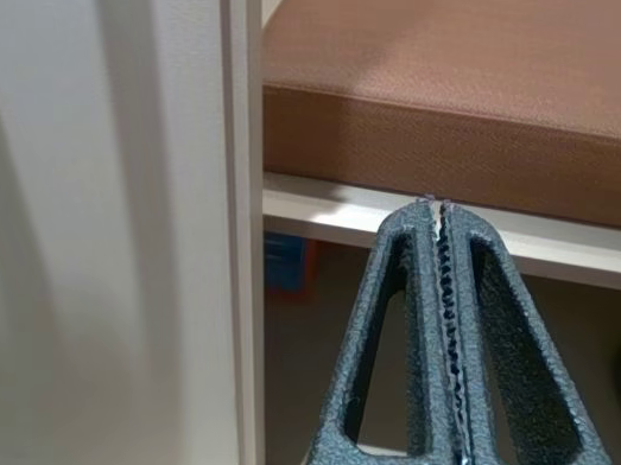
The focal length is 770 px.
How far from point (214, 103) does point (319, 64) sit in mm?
193

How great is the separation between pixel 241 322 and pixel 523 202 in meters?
0.25

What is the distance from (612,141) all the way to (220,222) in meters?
0.31

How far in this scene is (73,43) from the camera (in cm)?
46.9

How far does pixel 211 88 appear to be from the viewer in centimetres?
47.2

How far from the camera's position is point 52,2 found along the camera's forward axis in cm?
45.7

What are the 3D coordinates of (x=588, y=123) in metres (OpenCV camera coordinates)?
(0.217, -0.085, 0.591)

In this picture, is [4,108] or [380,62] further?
[380,62]

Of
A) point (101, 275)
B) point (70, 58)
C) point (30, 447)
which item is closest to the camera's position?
point (70, 58)

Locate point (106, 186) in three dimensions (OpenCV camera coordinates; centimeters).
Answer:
(-13.5, -3.0, 52.5)

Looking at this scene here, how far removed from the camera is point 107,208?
0.54 metres

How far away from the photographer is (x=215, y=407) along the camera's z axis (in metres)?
0.64

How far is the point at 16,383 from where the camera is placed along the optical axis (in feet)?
2.19

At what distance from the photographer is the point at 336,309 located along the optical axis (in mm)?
994

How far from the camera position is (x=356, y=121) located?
0.63m

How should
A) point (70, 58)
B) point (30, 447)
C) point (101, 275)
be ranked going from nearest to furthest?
point (70, 58)
point (101, 275)
point (30, 447)

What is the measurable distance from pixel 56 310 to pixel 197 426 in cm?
15.5

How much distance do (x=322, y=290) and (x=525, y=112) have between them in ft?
1.55

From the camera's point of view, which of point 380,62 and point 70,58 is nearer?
point 70,58

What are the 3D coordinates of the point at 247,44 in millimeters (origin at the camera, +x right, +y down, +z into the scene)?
(-36, -111, 465)

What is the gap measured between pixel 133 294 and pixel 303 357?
40.0 centimetres

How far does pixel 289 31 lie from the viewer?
693 mm
